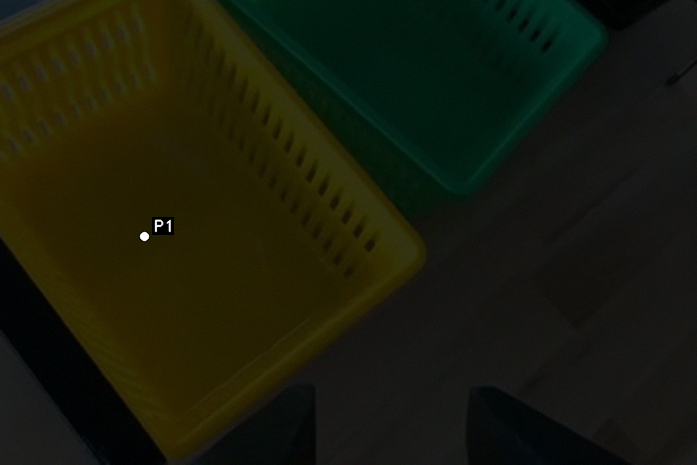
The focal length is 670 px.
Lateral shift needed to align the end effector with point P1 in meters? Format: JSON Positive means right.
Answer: {"right_m": -0.092}
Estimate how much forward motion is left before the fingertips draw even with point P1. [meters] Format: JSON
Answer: {"answer_m": 0.169}
